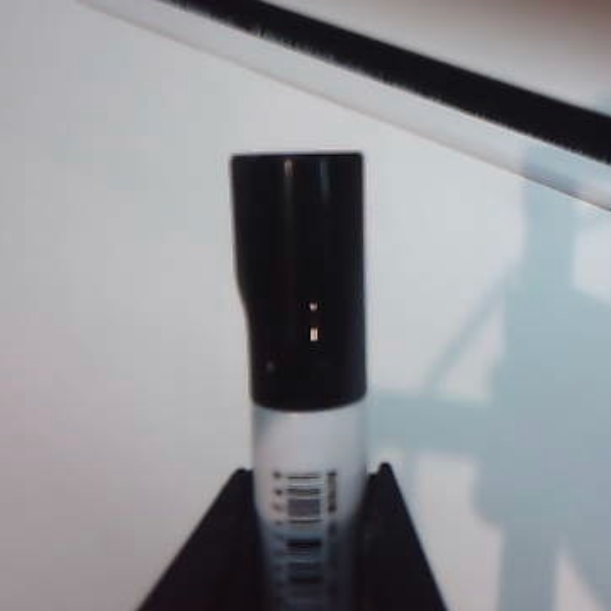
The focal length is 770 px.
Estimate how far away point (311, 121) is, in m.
0.291
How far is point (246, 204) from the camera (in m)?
0.090
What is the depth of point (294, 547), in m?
0.090
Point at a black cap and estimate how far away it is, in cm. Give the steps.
Pixel: (297, 202)
Edges: (296, 155), (300, 409)
Apparent size = √((300 - 296)² + (409 - 155)²) = 254 px
True size ≈ 2.9 cm
Distance = focal length × true size / apparent size = 770 × 2.9 / 254 = 8.8 cm
